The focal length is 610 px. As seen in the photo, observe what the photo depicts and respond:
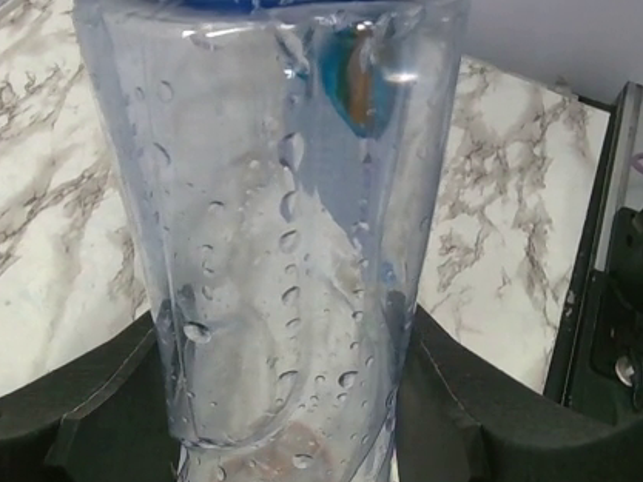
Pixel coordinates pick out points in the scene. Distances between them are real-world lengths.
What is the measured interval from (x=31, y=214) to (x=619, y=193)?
613 mm

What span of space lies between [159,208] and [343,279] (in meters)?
0.030

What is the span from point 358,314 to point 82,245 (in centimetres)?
51.1

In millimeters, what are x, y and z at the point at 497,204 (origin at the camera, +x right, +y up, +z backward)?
(187, 40, -643)

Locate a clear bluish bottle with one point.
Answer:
(265, 162)

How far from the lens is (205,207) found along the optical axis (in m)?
0.085

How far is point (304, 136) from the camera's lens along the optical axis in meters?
0.080

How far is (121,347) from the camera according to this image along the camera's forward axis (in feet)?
0.348

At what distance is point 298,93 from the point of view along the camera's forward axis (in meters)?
0.076

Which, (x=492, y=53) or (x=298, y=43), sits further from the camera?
(x=492, y=53)

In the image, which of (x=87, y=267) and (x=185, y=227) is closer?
(x=185, y=227)

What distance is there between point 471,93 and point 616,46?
187 mm

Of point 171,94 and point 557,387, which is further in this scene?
point 557,387

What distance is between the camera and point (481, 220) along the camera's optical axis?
62.8cm

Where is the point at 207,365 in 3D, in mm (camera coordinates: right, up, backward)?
(-19, -21, -103)

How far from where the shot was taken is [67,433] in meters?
0.069

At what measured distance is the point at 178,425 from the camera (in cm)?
11.8

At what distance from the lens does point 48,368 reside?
496mm
